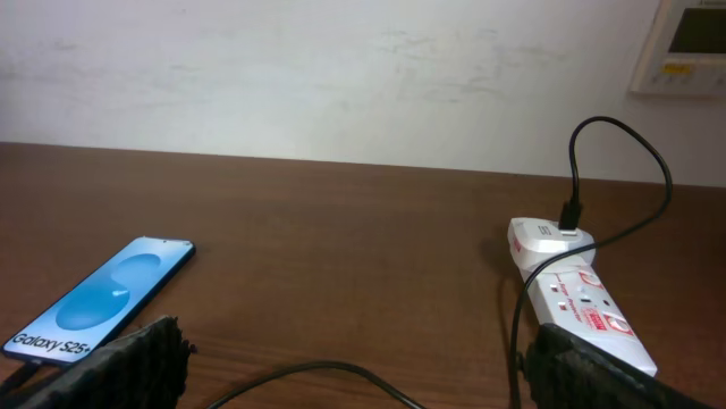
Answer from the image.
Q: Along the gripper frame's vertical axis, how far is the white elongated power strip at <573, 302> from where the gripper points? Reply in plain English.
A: The TCP, moving up or down in the gripper frame to center on the white elongated power strip at <573, 302>, needs to go 13.4 cm down.
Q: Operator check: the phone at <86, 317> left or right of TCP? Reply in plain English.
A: The phone at <86, 317> is positioned to the gripper's left.
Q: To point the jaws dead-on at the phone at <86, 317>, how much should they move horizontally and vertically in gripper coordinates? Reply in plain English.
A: In the tool frame, pointing the fingers straight at the phone at <86, 317> calls for a shift of 23.2 cm left and 14.5 cm down.
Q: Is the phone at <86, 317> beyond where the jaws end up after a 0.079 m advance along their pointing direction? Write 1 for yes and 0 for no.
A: 1
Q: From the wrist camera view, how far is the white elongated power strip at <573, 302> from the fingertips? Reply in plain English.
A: The white elongated power strip at <573, 302> is located 28.5 cm from the end effector's fingertips.
